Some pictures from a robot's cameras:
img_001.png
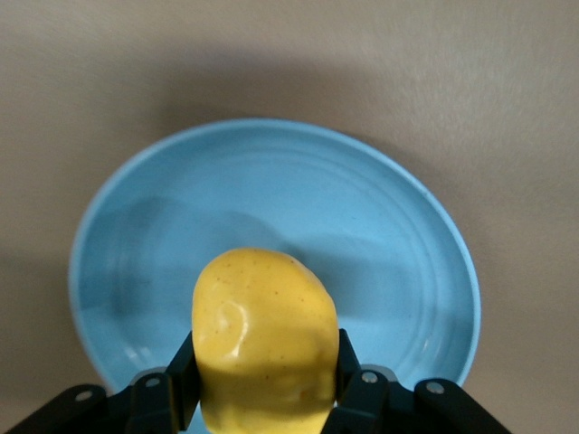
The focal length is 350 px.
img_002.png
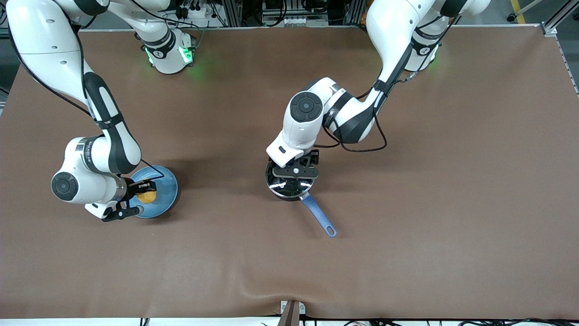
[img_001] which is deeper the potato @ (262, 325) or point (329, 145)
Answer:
point (329, 145)
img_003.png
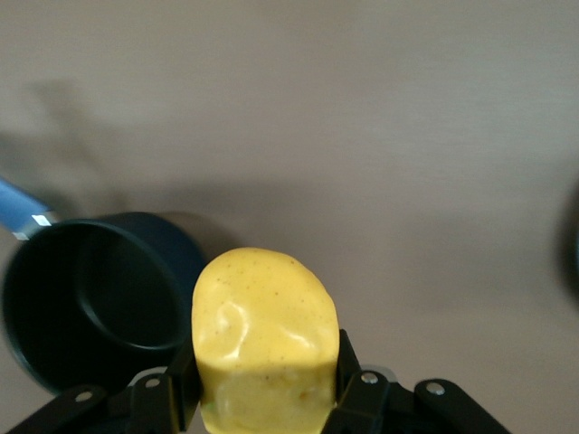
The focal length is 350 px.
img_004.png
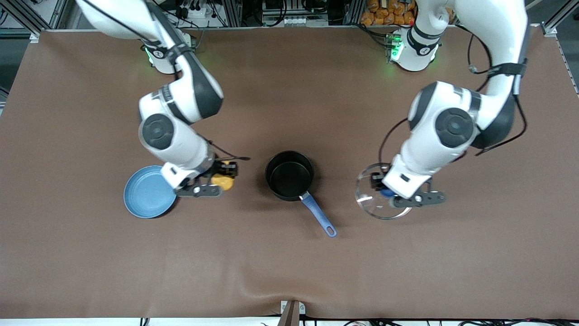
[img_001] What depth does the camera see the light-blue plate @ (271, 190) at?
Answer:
about 16.9 centimetres
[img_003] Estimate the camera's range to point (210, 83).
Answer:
about 32.4 centimetres
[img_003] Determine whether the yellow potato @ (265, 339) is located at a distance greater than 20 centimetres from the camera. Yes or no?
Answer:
no
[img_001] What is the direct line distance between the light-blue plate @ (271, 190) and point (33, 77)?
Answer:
about 12.6 centimetres
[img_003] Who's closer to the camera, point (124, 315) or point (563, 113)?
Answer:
point (563, 113)
